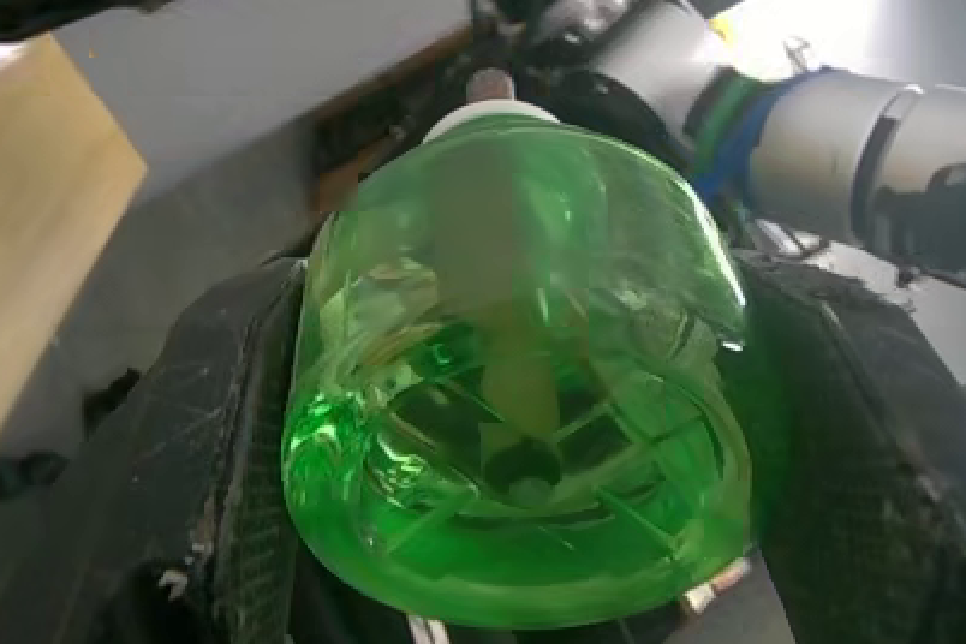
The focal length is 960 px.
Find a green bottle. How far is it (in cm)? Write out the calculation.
Position in the image: (517, 452)
Opposite edges: (296, 364), (724, 364)
Size in pixels = 724 - 296 = 428 px
Actual size: about 3.5 cm
Distance = focal length * actual size / size in pixels = 960 * 3.5 / 428 = 7.9 cm
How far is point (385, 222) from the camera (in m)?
0.086
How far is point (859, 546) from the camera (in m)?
0.067
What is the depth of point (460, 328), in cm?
7.2
